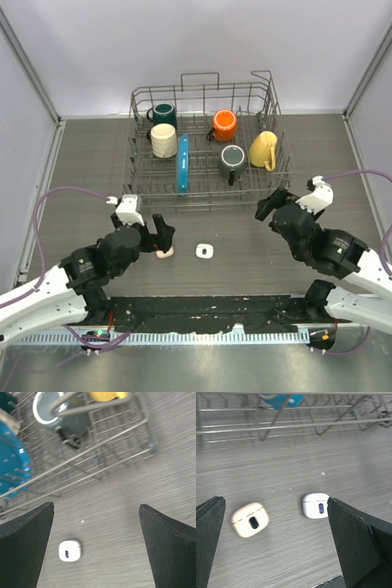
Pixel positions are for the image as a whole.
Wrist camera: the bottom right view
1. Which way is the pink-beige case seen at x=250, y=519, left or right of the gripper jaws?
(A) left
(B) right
A
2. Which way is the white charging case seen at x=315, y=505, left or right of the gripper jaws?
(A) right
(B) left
A
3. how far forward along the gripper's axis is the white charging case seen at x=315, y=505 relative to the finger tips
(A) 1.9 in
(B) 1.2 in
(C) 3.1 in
C
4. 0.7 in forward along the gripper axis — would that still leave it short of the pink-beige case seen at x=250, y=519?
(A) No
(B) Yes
B
